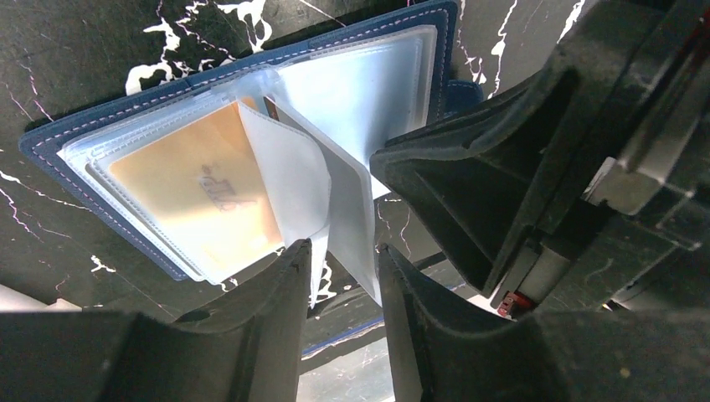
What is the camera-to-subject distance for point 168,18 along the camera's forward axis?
10.9cm

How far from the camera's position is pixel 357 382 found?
52.5 centimetres

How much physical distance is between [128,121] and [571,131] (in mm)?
132

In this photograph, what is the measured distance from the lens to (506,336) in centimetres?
3.8

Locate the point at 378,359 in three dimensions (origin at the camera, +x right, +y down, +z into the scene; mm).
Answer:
(40, 204, 475)

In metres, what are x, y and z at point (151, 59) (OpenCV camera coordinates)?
(-0.064, -0.047, 0.116)

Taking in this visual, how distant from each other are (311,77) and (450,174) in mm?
64

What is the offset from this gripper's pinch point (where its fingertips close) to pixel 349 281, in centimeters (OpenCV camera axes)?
(0.3, 4.3, 13.4)

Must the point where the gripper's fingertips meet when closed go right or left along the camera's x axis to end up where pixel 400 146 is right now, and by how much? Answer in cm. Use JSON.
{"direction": "right", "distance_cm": 2.5}

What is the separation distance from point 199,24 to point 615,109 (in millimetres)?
115

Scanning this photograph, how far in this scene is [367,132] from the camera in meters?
0.168

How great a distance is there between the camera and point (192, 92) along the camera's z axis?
0.413 ft

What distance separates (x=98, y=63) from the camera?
0.364 feet

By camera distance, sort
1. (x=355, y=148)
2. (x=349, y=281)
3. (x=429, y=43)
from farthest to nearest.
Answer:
(x=349, y=281)
(x=355, y=148)
(x=429, y=43)

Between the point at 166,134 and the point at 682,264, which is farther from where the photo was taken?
the point at 166,134

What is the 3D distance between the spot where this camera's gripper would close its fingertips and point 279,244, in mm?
60

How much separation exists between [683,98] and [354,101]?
0.360ft

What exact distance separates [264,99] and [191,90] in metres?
0.025

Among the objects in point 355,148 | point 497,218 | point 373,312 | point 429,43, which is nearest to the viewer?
point 497,218

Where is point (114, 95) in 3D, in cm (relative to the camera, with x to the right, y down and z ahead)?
(-7.8, -3.6, 11.9)

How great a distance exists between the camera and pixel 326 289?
10.96 inches

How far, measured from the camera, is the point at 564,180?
0.259 ft

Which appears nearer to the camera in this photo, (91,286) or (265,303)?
(265,303)

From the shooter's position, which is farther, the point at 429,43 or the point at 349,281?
the point at 349,281

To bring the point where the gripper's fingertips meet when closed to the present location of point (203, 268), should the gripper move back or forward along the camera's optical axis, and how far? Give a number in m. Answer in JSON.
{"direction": "forward", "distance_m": 0.037}

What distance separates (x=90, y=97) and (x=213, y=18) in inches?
1.90

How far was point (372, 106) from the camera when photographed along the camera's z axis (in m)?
0.159
